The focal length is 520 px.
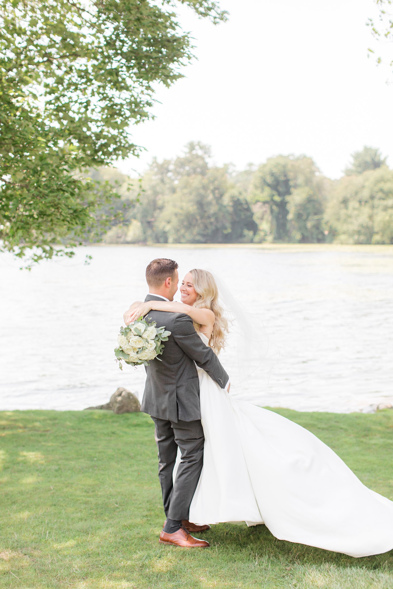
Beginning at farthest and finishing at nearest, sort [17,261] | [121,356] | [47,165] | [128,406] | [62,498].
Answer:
[17,261]
[128,406]
[47,165]
[62,498]
[121,356]

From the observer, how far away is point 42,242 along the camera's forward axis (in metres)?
7.51

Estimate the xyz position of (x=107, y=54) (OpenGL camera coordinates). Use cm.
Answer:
(-125, 335, -718)

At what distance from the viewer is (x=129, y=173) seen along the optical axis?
342 inches

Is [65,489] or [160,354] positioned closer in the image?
[160,354]

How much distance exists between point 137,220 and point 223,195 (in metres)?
13.3

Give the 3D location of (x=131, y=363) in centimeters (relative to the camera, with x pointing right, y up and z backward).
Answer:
(-49, -52, -385)

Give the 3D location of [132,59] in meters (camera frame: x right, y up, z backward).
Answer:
(-0.90, 3.31, -7.27)

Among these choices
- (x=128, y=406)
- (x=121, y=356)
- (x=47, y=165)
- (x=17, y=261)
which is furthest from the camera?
(x=17, y=261)

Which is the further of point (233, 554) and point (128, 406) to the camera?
point (128, 406)

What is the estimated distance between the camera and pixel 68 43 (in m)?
6.84

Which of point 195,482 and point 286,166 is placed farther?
point 286,166

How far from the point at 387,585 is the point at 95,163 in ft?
20.4

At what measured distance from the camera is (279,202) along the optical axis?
65044 mm

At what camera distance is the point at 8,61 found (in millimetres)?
6722

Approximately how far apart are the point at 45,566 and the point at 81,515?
1030mm

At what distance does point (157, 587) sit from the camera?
359 centimetres

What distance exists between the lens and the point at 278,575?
3711 mm

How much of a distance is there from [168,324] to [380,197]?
59951 millimetres

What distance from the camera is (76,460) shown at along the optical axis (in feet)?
22.0

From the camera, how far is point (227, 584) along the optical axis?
361cm

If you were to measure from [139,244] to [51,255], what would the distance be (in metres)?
49.9

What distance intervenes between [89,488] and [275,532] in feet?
8.53
